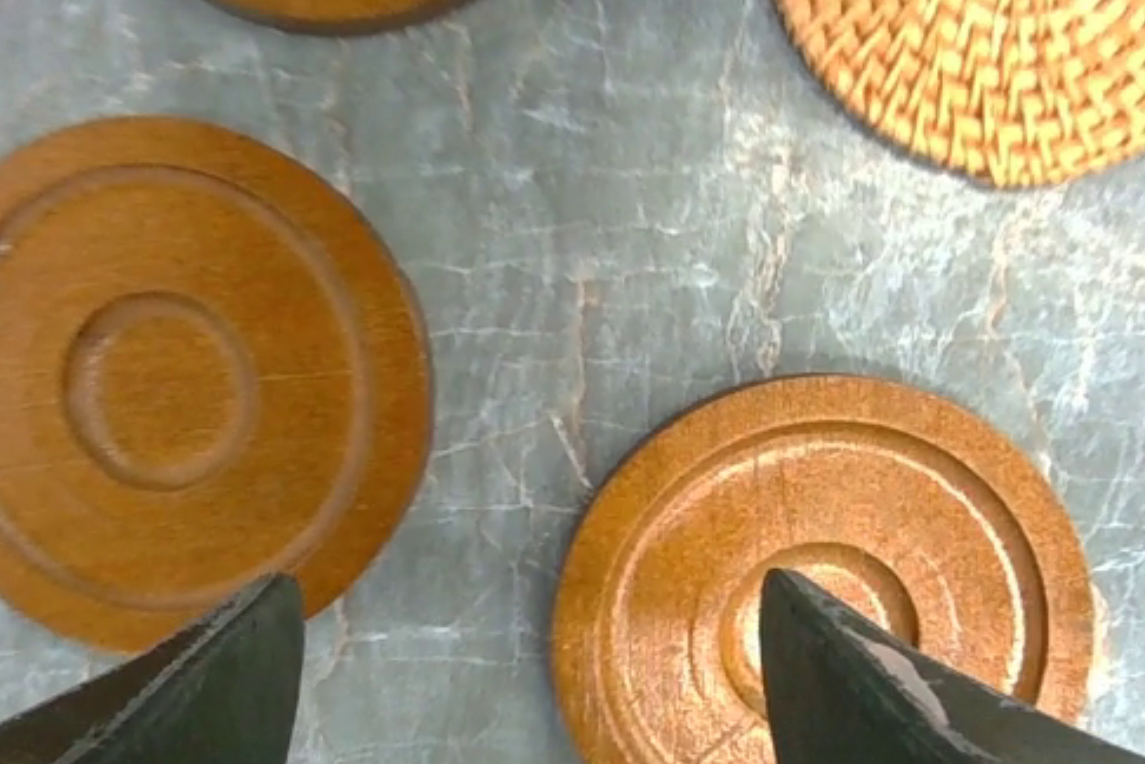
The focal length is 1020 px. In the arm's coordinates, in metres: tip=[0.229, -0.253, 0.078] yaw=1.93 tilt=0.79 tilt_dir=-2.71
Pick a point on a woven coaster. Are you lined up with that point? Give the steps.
Woven coaster: at (1018, 29)
Spot straight below the gripper: (550, 527)
Error right in the image ≈ 0.091 m
Error up in the image ≈ 0.097 m
Image right, in the arm's axes = (cos(yaw), sin(yaw)) = (cos(1.93), sin(1.93)) = (-0.352, 0.936)
Image up, in the arm's axes = (-sin(yaw), cos(yaw)) = (-0.936, -0.352)
Move = error right × image right + error up × image up = 0.091 × (-0.352, 0.936) + 0.097 × (-0.936, -0.352) = (-0.123, 0.051) m
Goal = tip + move = (0.229, -0.253) + (-0.123, 0.051) = (0.106, -0.202) m
Length of the move = √((-0.123)² + 0.051²) = 0.133 m
Lined up (within 0.02 m)? 0.133 ≥ 0.02, so no
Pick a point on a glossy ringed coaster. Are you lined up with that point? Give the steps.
Glossy ringed coaster: at (837, 479)
Spot straight below the gripper: (550, 527)
Error right in the image ≈ 0.058 m
Error up in the image ≈ 0.010 m
Image right, in the arm's axes = (cos(yaw), sin(yaw)) = (cos(1.93), sin(1.93)) = (-0.352, 0.936)
Image up, in the arm's axes = (-sin(yaw), cos(yaw)) = (-0.936, -0.352)
Move = error right × image right + error up × image up = 0.058 × (-0.352, 0.936) + 0.010 × (-0.936, -0.352) = (-0.030, 0.051) m
Goal = tip + move = (0.229, -0.253) + (-0.030, 0.051) = (0.199, -0.202) m
Length of the move = √((-0.030)² + 0.051²) = 0.059 m
Lined up (within 0.02 m)? 0.059 ≥ 0.02, so no
